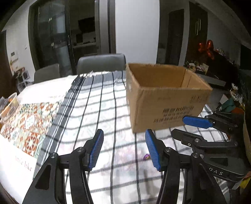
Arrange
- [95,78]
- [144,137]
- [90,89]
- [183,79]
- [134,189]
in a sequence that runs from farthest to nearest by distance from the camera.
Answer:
1. [95,78]
2. [90,89]
3. [183,79]
4. [144,137]
5. [134,189]

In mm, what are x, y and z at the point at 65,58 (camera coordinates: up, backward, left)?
(803, -1231, 965)

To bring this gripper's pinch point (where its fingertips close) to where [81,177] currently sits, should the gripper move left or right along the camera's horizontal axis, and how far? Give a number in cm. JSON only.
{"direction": "left", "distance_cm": 2.9}

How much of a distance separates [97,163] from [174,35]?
338.5cm

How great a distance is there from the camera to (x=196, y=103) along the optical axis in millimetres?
207

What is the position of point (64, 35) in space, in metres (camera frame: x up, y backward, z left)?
(1.101, -0.947, 0.922)

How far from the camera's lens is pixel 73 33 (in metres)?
2.42

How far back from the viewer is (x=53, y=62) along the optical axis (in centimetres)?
123.1

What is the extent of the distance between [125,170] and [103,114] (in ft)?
0.64

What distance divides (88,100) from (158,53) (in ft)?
11.22

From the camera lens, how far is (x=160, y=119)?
233 millimetres

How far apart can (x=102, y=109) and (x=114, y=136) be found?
12.0 centimetres

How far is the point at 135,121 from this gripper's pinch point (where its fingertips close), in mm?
101

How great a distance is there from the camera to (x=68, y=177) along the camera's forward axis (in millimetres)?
161

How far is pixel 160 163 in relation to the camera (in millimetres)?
65

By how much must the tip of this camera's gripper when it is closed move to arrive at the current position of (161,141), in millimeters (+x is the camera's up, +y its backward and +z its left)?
(-2, 39, -39)

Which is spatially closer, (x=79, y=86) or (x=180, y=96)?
(x=180, y=96)

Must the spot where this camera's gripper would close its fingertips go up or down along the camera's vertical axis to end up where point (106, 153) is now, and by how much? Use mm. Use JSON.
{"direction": "down", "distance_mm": 84}

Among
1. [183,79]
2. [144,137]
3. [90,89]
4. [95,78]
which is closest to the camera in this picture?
[144,137]

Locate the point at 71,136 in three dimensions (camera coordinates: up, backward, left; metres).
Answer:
(-0.090, -0.256, 0.164)

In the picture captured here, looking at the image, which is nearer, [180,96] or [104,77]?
[180,96]

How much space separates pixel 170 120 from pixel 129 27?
1263mm

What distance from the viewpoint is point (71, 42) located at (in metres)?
1.08

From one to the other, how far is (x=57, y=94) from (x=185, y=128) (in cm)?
61.1

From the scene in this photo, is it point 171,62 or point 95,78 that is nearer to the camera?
point 95,78

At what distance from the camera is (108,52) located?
49.15 inches

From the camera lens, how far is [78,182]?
0.04m
